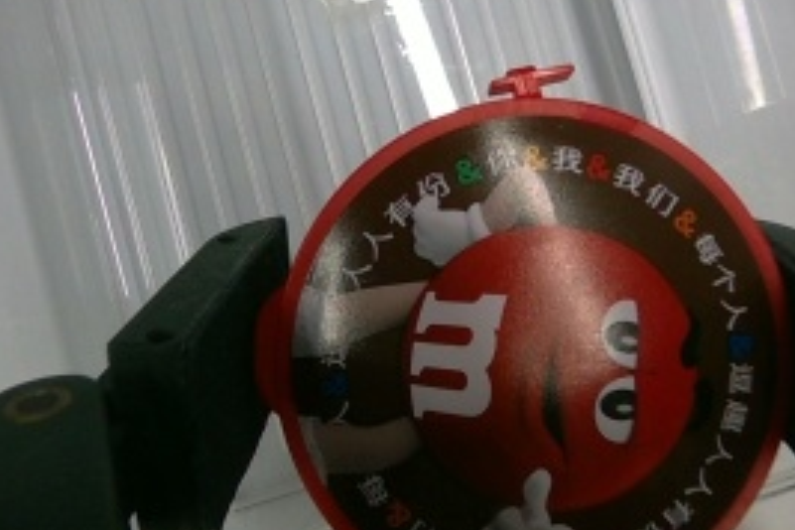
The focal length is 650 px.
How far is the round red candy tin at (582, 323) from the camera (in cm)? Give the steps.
Physical size ≈ 5.6 cm
Opposite edges: (275, 323), (784, 323)
Size in the image = 784 - 275 = 509 px
Depth = focal length * physical size / size in the image = 650 * 5.6 / 509 = 7.2 cm
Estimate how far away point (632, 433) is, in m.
0.069
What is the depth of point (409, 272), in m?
0.068
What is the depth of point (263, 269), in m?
0.083
